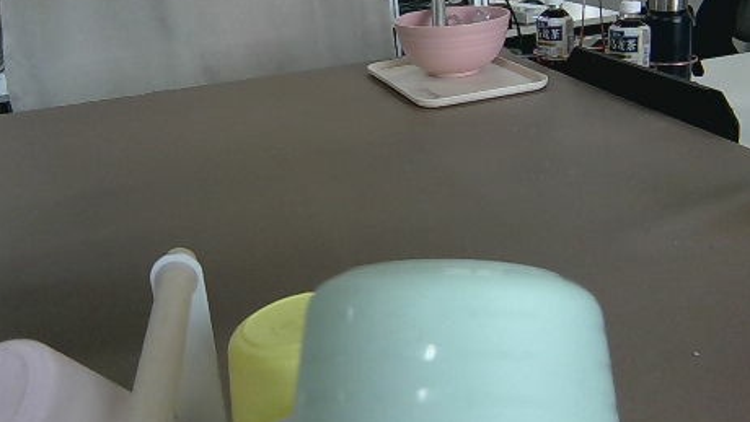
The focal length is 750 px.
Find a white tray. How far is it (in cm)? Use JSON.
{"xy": [501, 77], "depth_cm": 122.4}
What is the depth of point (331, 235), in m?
0.724
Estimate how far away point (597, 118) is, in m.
0.997
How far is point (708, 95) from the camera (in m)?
0.914
